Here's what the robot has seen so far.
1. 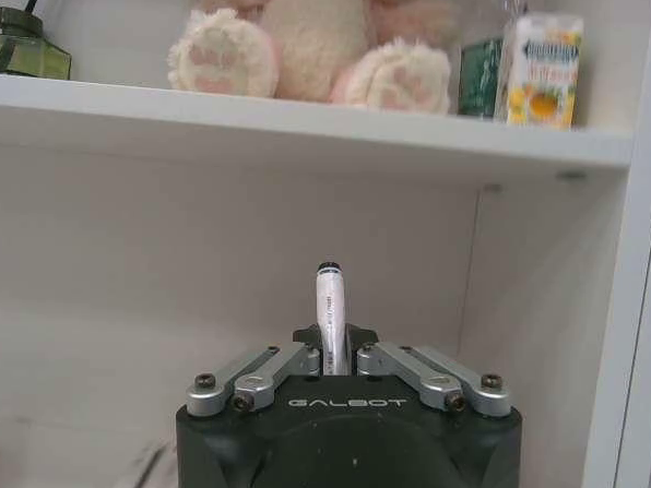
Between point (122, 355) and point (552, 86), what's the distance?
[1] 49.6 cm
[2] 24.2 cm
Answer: [1]
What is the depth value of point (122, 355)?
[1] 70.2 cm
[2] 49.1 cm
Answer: [2]
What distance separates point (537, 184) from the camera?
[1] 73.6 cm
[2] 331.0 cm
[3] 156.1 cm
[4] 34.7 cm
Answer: [4]
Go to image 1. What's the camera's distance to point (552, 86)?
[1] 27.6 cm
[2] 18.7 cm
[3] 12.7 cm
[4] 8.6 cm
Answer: [1]
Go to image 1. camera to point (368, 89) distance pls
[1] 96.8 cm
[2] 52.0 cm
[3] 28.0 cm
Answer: [3]
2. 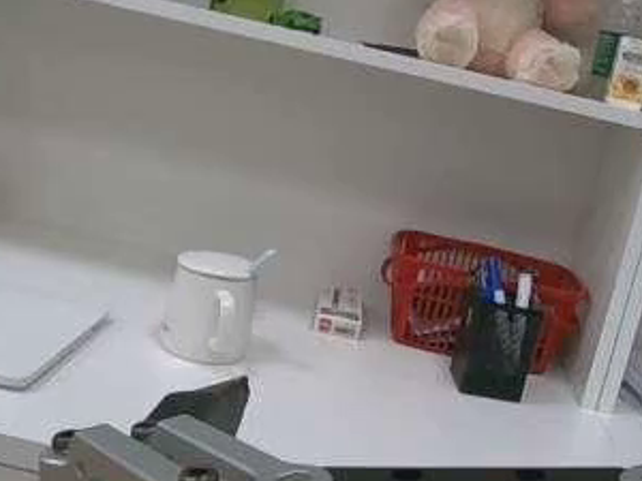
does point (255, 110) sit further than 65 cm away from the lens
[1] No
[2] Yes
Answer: [2]
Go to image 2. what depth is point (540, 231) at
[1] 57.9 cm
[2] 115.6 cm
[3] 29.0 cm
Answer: [2]
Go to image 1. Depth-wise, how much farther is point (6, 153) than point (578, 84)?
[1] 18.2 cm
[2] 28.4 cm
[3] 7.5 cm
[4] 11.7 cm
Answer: [1]
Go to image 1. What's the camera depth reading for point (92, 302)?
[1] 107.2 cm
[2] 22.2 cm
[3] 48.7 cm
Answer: [3]
